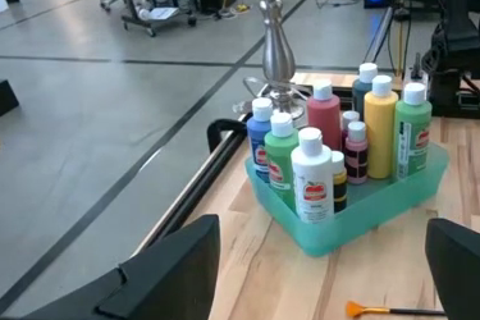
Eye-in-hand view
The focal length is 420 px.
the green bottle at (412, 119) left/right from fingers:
Right by 147 mm
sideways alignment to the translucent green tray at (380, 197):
Right by 101 mm
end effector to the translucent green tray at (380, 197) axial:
354 mm
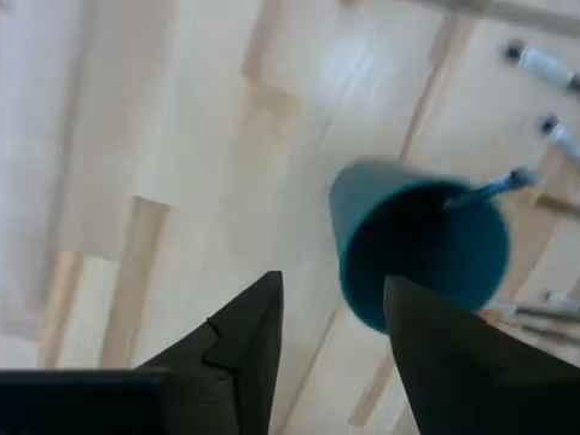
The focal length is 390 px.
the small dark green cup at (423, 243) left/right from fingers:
Right by 68 mm
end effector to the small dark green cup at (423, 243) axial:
132 mm
